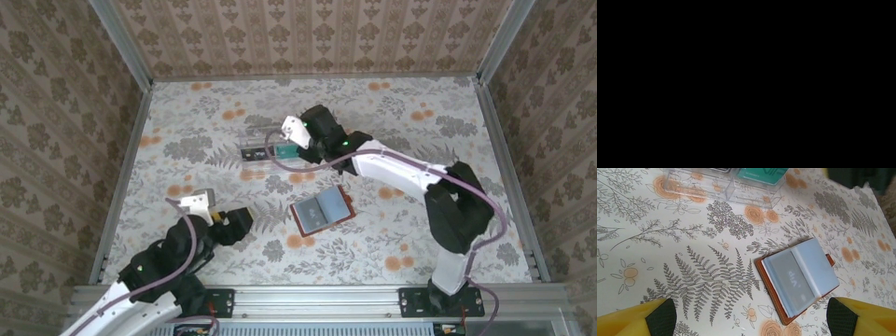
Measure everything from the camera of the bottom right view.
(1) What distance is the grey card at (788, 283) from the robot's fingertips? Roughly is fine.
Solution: 22 centimeters
